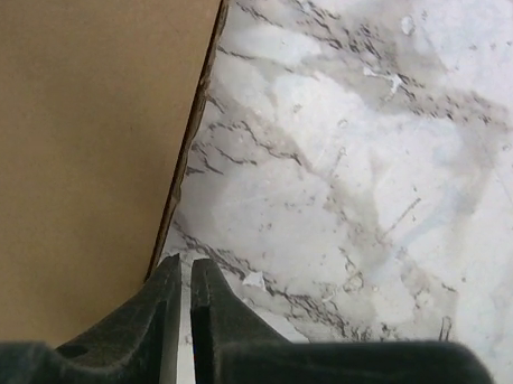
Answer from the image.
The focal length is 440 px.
**Looking at the gripper, is the box at (27, 74) off to its left or its right?**
left

**What's the along-axis gap between the gripper tips and the box at (27, 74) in centimetres?**
about 1.8 cm

